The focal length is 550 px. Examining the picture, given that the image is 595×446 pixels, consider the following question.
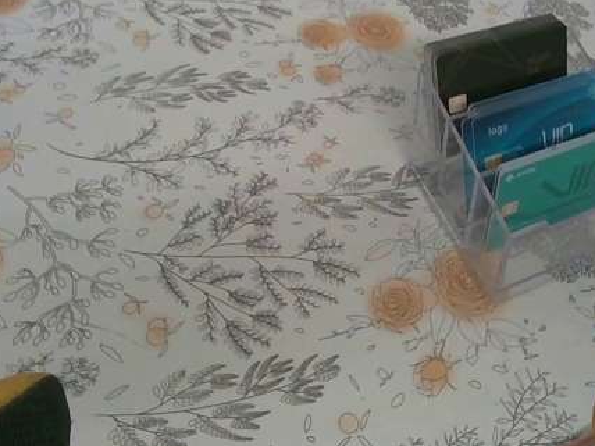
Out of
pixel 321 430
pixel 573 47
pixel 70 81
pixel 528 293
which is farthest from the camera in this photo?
pixel 573 47

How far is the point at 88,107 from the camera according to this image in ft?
1.093

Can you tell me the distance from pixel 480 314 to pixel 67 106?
26.8 cm

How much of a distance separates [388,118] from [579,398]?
0.621ft

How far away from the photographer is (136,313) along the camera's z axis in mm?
275

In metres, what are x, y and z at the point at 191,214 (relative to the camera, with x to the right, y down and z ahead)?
(-0.058, -0.005, 0.303)

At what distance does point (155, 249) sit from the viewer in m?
0.292

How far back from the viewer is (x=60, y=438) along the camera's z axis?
9.7 centimetres

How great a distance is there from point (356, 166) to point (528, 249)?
108 millimetres

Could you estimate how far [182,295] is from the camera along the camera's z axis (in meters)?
0.281

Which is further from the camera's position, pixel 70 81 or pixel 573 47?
pixel 573 47

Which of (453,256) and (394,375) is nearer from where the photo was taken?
(394,375)

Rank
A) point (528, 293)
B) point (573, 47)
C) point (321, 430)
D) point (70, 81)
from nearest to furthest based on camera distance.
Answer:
point (321, 430)
point (528, 293)
point (70, 81)
point (573, 47)

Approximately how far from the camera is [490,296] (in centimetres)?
29.1

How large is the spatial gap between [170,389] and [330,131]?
17.4 centimetres

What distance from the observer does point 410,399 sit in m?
0.263

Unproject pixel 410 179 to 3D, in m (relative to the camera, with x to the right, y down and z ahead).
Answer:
(0.068, -0.026, 0.323)

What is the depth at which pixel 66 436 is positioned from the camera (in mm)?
99

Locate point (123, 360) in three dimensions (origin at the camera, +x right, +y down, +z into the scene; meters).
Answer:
(-0.082, 0.065, 0.264)

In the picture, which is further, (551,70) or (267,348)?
(551,70)

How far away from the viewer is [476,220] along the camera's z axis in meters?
0.275

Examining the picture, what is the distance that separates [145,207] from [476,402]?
7.80 inches
